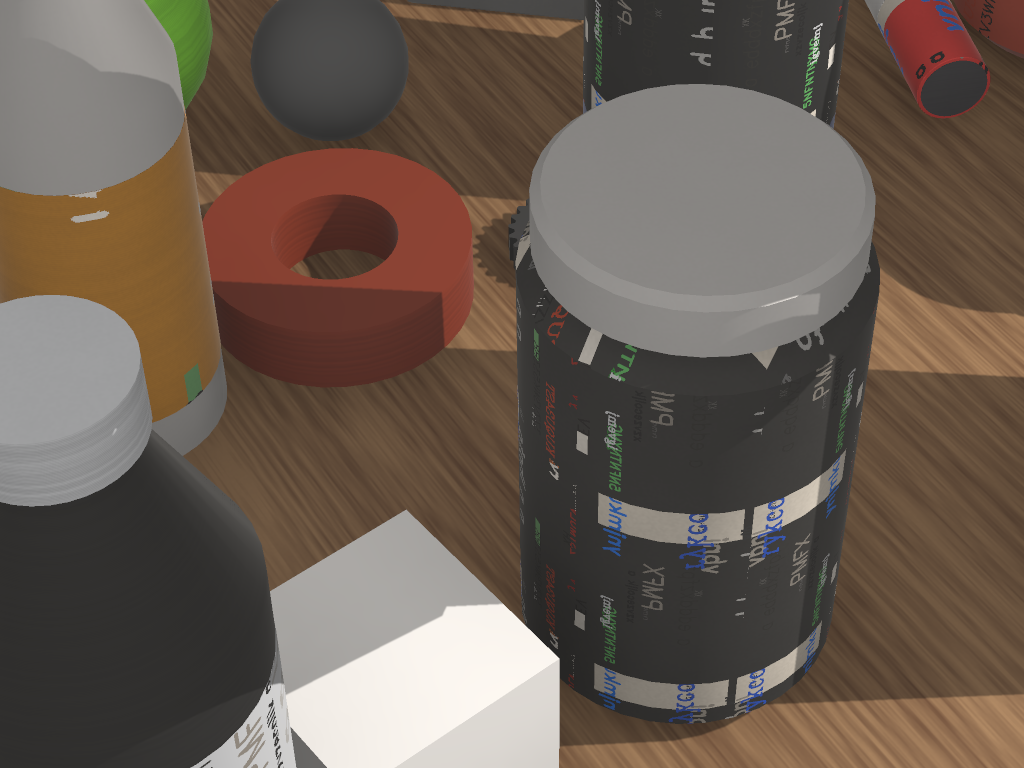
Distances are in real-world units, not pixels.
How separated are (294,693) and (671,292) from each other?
107mm

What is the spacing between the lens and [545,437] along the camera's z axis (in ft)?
1.38

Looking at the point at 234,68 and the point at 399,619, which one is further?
the point at 234,68

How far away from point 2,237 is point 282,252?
0.10m

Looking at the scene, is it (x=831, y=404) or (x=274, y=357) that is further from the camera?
(x=274, y=357)

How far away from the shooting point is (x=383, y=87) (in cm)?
58.3

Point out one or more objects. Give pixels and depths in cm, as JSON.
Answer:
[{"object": "ball", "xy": [329, 66], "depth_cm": 57.5}]

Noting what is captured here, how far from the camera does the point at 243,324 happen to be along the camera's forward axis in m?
0.53

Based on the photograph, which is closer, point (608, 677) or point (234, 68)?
point (608, 677)

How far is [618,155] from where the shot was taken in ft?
1.33

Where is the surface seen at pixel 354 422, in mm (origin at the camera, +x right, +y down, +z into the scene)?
(-38, 9, 531)

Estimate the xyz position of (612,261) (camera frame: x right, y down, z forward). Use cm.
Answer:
(1.8, -2.2, 38.5)

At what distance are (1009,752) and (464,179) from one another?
22.1 cm

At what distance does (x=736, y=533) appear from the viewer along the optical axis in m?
0.42

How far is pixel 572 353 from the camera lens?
39.7 cm

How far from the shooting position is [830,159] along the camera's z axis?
1.324 feet

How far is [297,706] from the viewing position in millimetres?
413

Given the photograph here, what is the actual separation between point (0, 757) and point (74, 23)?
6.53 inches
